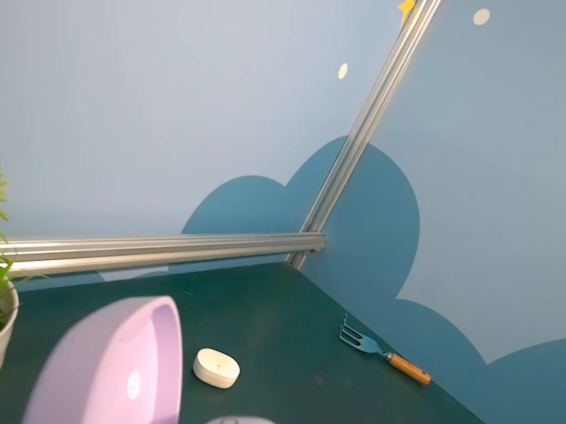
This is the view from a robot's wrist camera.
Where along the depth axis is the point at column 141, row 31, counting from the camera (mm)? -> About 406mm from the camera.
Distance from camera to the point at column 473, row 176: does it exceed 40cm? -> Yep
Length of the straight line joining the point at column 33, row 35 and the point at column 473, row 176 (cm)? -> It's about 73.3cm.
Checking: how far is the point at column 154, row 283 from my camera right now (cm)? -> Approximately 54.3cm.
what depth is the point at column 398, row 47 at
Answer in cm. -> 81.7cm, roughly.
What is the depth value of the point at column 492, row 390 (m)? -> I'd estimate 0.710m.
